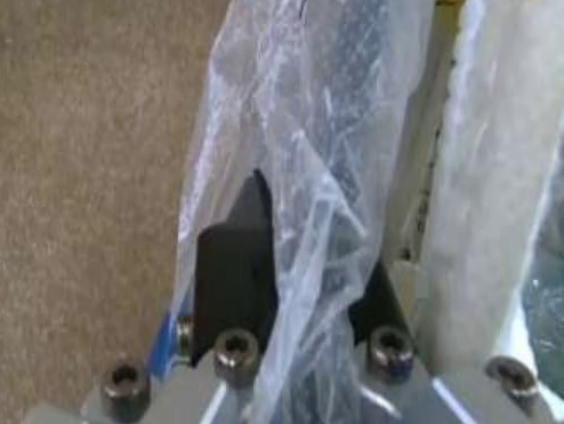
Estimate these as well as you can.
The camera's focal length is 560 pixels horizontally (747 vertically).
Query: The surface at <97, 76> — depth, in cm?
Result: 48.2 centimetres
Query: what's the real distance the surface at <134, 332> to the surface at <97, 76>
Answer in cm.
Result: 18.5 centimetres
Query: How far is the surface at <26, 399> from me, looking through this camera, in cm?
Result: 35.6 centimetres
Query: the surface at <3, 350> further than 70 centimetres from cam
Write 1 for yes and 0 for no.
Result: 0
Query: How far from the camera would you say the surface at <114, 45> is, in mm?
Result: 503 millimetres
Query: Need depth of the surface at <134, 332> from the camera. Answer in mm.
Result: 400 millimetres
